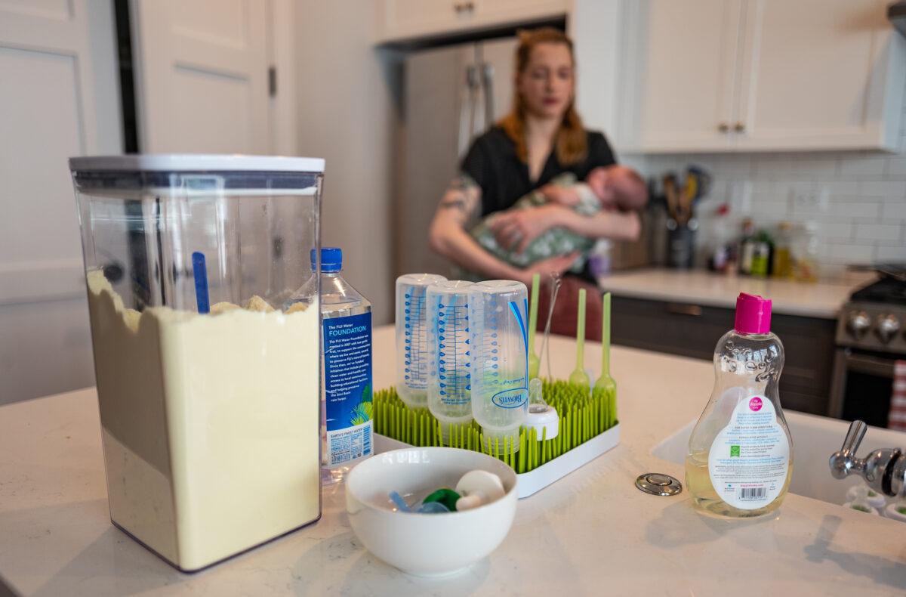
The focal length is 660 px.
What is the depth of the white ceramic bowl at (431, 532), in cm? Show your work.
Opposite edges: (345, 504), (517, 504)
Actual span ≈ 16.2 cm
Span in the image = 517 - 345 = 172 px
Distance = focal length * actual span / span in the image = 660 * 16.2 / 172 = 62.2 cm
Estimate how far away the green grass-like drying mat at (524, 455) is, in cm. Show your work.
Opposite edges: (372, 430), (618, 418)
Actual span ≈ 33.6 cm
Span in the image = sqrt((618 - 372)^2 + (430 - 418)^2) = 246 px
Distance = focal length * actual span / span in the image = 660 * 33.6 / 246 = 90.1 cm
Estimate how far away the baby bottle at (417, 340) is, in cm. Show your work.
Opposite edges: (425, 273), (404, 404)
Actual span ≈ 18.4 cm
Span in the image = sqrt((425 - 404)^2 + (404 - 273)^2) = 133 px
Distance = focal length * actual span / span in the image = 660 * 18.4 / 133 = 91.3 cm
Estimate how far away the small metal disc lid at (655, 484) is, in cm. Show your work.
Opposite edges: (634, 481), (682, 487)
Actual span ≈ 6.3 cm
Span in the image = sqrt((682 - 634)^2 + (487 - 481)^2) = 48 px
Distance = focal length * actual span / span in the image = 660 * 6.3 / 48 = 86.6 cm
